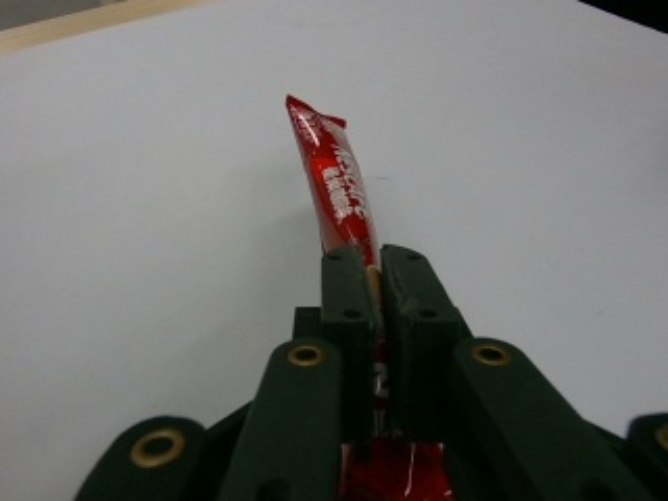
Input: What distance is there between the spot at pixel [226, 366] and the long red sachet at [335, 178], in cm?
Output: 7.1
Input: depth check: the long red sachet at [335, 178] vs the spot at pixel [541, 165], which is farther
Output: spot at pixel [541, 165]
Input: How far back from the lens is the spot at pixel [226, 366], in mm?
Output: 150
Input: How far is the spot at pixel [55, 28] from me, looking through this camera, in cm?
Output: 31.8
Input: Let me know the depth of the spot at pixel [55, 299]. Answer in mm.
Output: 164
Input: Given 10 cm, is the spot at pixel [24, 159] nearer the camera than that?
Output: No
